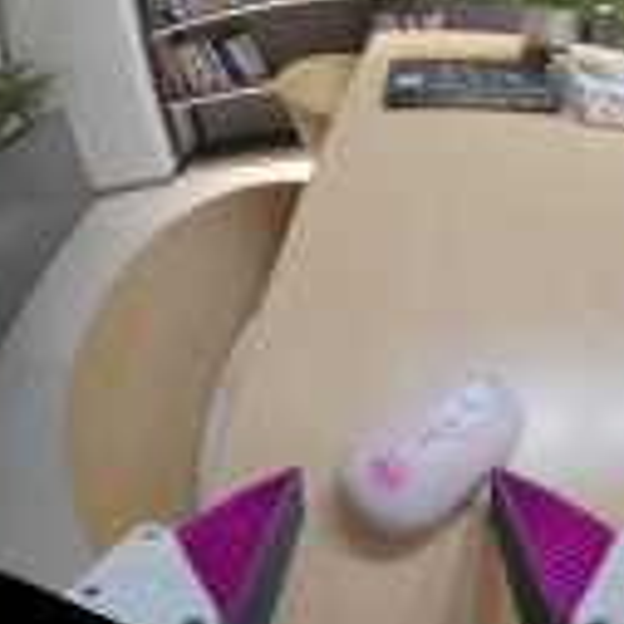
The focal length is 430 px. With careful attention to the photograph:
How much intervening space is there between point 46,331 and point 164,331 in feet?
5.259

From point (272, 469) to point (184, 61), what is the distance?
7.513 ft

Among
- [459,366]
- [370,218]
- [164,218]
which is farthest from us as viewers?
[164,218]

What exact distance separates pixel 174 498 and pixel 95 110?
233.7 centimetres

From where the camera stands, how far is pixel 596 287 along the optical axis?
265 mm

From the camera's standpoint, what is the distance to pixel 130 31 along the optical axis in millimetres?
1634

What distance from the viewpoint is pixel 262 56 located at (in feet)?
6.636

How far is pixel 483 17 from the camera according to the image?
162.7 centimetres

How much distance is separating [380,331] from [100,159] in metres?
2.529

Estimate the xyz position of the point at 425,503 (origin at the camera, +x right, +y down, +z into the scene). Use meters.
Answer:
(0.046, 0.083, 0.169)

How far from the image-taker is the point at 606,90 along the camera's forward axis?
0.418m

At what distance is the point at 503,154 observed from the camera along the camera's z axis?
1.346 feet

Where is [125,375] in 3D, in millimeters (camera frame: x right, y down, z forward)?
(-178, 59, 375)

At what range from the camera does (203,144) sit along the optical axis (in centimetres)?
246.1

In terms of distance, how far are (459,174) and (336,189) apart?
0.123m

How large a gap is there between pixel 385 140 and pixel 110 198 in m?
2.387

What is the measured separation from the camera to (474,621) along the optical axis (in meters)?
0.148

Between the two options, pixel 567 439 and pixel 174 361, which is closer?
pixel 567 439

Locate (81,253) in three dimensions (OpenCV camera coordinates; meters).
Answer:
(-1.239, -0.299, 2.018)

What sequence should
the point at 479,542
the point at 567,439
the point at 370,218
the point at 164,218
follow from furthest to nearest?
1. the point at 164,218
2. the point at 370,218
3. the point at 567,439
4. the point at 479,542

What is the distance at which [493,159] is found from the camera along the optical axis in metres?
0.406

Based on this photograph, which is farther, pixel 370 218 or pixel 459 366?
pixel 370 218

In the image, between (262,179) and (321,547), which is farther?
(262,179)
